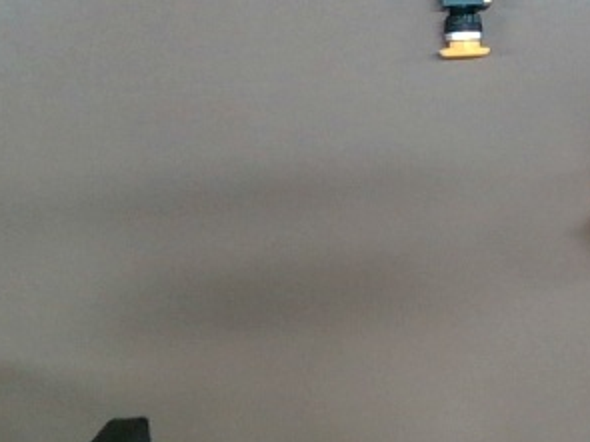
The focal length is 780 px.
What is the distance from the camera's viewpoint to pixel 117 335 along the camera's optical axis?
70.4cm

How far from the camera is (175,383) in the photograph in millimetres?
705

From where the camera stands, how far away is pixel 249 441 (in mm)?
706

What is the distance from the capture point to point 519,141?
59.6 cm

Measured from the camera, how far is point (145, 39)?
63.6 centimetres

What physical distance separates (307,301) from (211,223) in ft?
0.34

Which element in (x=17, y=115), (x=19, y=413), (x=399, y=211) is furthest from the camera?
(x=19, y=413)

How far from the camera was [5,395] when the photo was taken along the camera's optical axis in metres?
0.74

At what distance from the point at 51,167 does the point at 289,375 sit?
0.26 metres

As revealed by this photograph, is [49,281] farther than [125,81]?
Yes

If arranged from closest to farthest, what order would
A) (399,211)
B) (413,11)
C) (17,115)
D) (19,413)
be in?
(413,11) < (399,211) < (17,115) < (19,413)

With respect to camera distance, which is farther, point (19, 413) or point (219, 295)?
point (19, 413)

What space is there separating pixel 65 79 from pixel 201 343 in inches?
9.65

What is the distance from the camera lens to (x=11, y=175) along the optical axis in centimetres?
68.6

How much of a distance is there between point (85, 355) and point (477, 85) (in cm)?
40.5

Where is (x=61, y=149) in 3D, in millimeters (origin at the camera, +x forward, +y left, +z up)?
(672, 189, 61)

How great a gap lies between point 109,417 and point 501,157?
40.7 cm

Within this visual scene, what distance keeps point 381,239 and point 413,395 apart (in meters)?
0.14

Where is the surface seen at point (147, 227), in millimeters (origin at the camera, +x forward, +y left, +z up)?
(675, 120, -3)

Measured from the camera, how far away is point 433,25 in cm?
58.7

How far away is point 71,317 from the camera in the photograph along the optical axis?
708 millimetres

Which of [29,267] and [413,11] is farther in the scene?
[29,267]

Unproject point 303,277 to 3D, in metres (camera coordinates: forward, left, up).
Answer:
(0.659, -0.008, -0.046)
